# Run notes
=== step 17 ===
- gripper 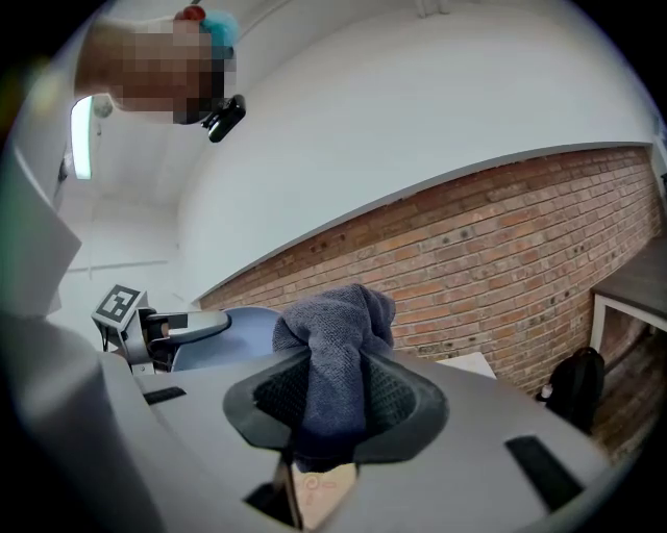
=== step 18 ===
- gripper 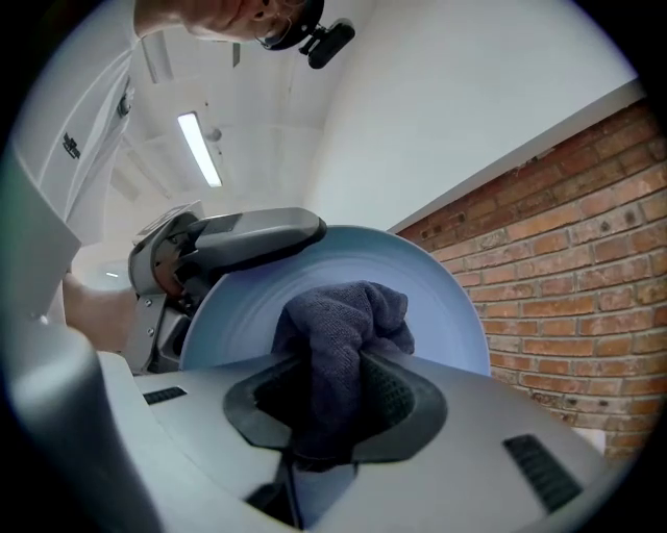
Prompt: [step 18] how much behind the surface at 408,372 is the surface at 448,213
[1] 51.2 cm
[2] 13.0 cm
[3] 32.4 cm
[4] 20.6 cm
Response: 1

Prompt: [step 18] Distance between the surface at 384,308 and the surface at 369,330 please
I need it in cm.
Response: 1.9 cm.

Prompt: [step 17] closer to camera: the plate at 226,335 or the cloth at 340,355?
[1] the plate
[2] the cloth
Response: 2

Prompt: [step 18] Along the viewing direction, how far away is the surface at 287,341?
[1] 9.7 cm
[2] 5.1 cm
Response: 1

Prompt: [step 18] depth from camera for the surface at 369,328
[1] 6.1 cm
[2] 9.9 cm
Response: 2

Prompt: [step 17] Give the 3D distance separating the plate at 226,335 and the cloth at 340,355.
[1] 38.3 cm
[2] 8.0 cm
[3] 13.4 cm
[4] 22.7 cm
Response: 4

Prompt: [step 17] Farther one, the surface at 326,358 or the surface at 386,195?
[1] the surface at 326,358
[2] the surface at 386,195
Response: 2

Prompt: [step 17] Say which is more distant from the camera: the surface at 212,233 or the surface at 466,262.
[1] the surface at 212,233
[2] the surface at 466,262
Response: 1

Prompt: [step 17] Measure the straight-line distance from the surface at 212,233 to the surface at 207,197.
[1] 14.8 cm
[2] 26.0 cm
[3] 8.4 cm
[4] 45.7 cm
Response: 4

